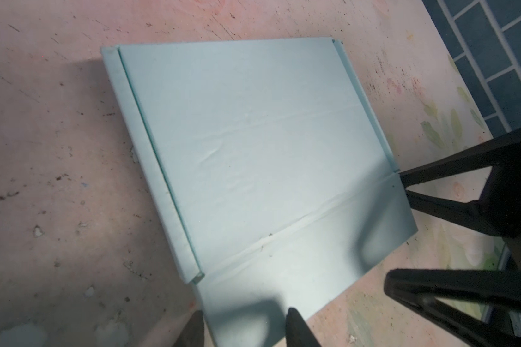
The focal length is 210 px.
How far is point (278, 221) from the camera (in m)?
0.107
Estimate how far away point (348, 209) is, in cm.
12.8
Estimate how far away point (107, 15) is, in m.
0.138
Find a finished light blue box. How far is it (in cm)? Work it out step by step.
Location: (267, 163)
Opposite edges: (224, 41), (320, 309)
Size in pixels = √((320 − 224)² + (309 − 41)²) = 285 px
Real size ≈ 14.4 cm
Distance = focal length × real size / size in pixels = 210 × 14.4 / 285 = 10.6 cm
